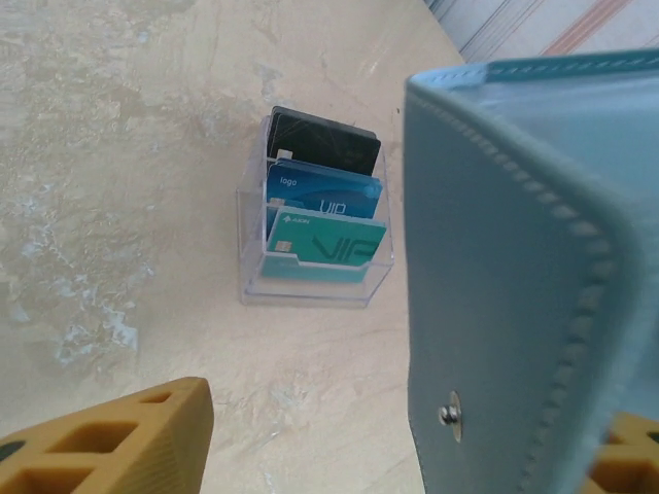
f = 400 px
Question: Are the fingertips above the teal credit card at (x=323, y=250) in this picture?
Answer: no

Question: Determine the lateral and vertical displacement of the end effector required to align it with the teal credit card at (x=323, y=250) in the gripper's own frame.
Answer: left: 0.3 cm, down: 6.1 cm

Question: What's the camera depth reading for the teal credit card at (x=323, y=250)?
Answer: 29.3 cm

